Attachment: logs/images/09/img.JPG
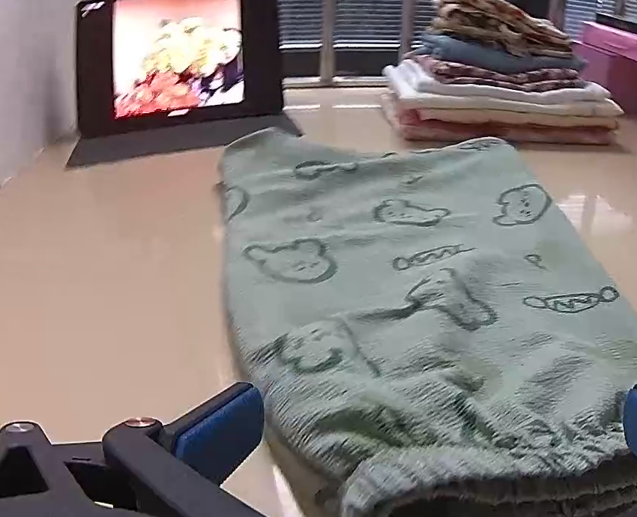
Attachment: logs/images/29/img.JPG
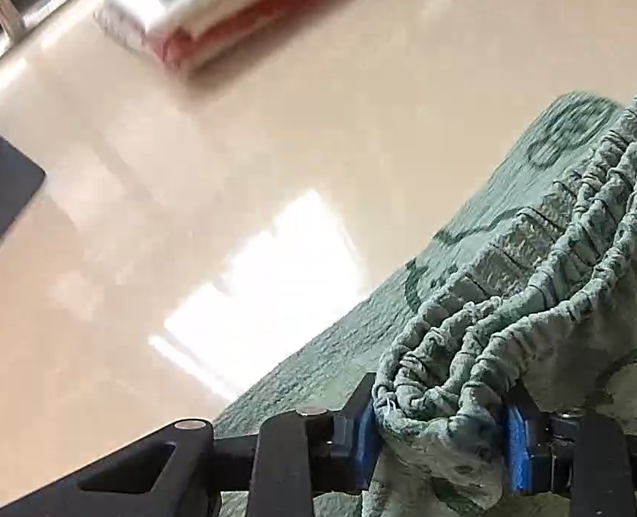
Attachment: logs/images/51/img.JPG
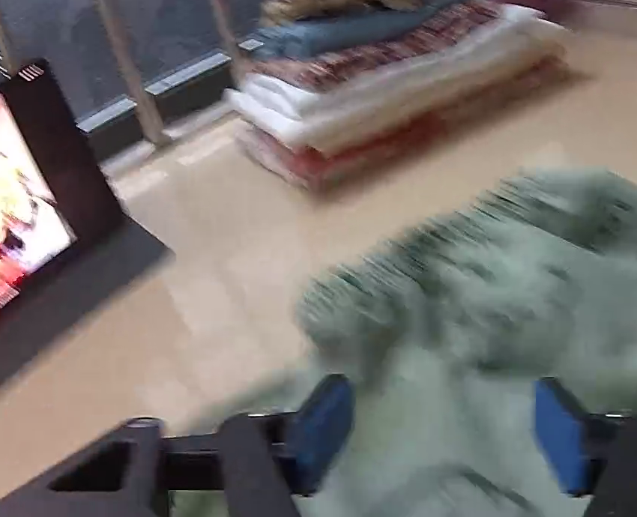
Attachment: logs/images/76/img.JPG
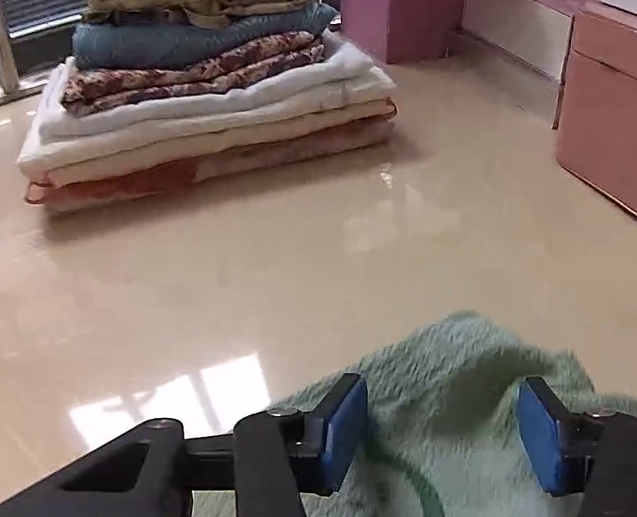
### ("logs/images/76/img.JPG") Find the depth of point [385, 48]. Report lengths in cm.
57 cm.

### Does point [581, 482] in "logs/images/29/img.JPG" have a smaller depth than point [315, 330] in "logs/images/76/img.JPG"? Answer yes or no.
Yes.

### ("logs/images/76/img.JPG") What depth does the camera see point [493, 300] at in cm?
29 cm.

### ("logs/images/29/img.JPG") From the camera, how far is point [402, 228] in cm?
25 cm.

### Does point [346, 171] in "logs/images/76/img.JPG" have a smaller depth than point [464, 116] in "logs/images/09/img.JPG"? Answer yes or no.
Yes.

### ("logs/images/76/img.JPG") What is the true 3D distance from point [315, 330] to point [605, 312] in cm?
16 cm.

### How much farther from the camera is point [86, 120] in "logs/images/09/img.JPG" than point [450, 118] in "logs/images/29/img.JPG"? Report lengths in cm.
42 cm.

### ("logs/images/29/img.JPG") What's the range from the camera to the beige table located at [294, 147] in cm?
30 cm.

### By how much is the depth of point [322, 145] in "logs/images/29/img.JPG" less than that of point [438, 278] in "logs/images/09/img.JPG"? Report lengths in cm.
5 cm.

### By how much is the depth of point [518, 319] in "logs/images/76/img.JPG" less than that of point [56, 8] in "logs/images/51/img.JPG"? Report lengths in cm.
31 cm.

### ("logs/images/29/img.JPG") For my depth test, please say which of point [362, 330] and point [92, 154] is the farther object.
Point [92, 154].

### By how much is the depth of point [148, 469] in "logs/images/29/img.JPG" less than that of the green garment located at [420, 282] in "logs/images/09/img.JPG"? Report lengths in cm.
26 cm.

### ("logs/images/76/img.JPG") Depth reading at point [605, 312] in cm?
28 cm.

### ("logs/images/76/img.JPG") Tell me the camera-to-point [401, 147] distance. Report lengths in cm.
43 cm.

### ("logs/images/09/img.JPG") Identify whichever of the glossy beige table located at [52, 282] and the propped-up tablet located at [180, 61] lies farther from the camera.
The propped-up tablet.

